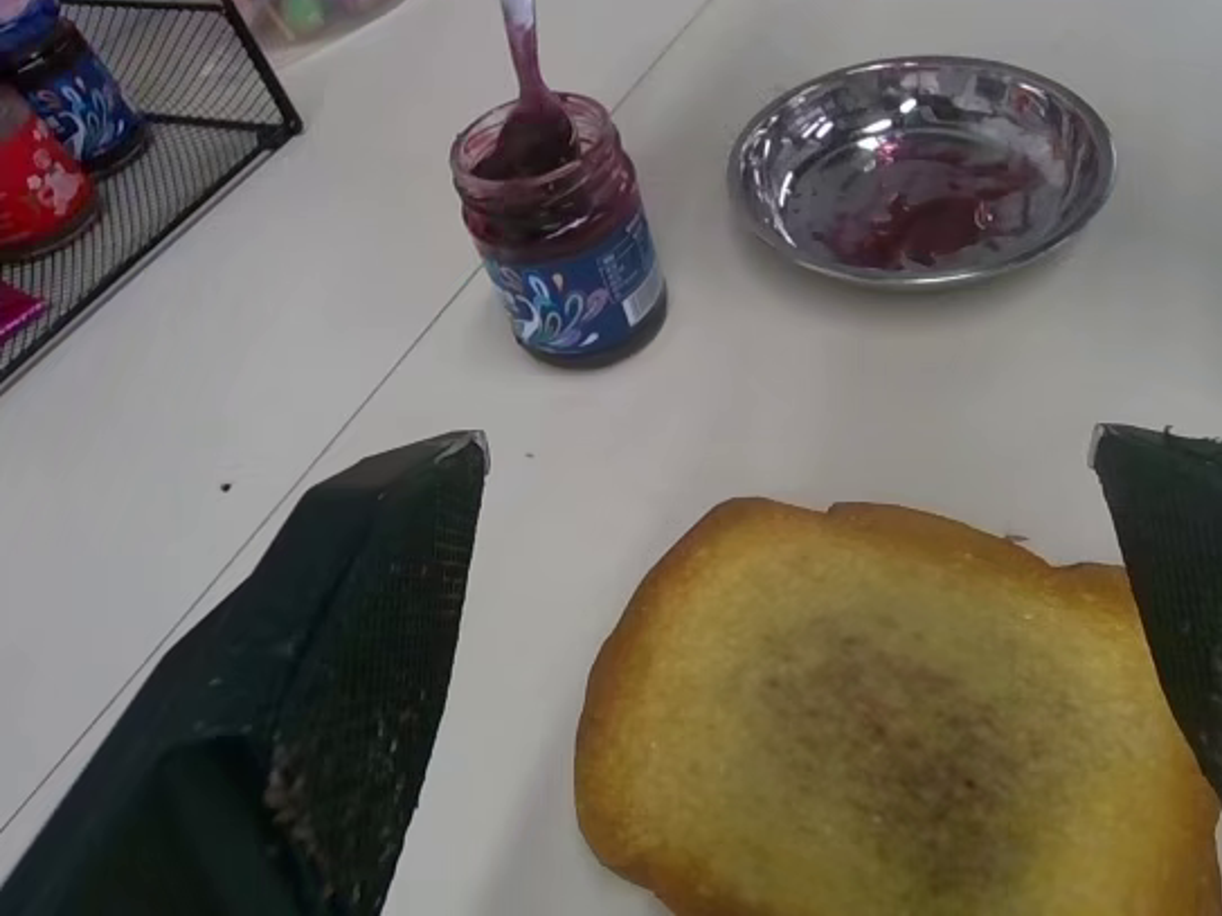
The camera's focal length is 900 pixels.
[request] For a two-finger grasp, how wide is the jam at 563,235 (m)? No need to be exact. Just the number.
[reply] 0.05
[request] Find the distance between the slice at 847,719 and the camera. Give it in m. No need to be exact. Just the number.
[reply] 0.20
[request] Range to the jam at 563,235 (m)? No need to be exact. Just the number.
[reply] 0.28
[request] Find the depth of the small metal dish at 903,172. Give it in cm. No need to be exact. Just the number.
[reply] 36
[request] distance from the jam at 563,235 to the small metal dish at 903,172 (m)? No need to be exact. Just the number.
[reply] 0.15
